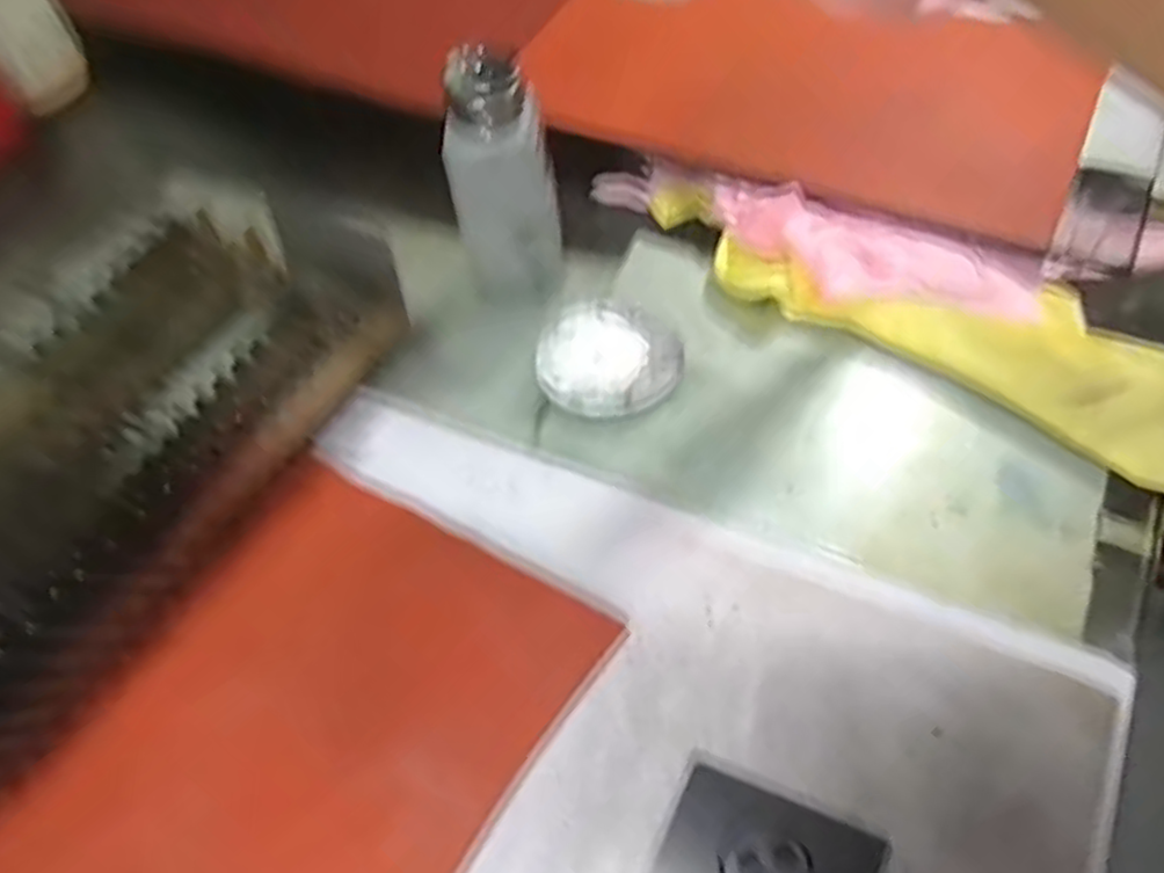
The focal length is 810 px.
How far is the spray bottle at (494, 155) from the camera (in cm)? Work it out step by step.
Edges: (470, 44), (527, 295)
True size ≈ 14.5 cm
Size in the image = √((527 - 470)² + (295 - 44)²) = 257 px
Distance from the camera = focal length × true size / size in the image = 810 × 14.5 / 257 = 45.7 cm
